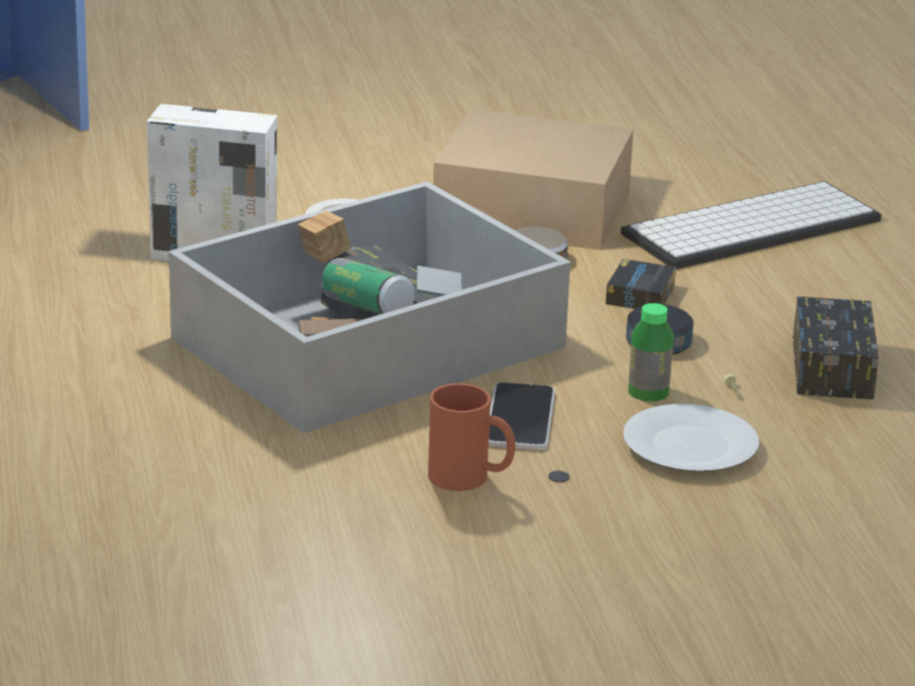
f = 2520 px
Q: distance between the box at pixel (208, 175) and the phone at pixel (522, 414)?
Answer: Roughly 0.59 meters.
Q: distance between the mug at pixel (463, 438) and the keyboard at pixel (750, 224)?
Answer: Roughly 0.83 meters.
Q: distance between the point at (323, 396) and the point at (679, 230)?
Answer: Roughly 0.73 meters.
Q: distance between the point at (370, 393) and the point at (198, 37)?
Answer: Roughly 1.31 meters.
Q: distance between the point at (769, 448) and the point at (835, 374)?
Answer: Roughly 0.17 meters.
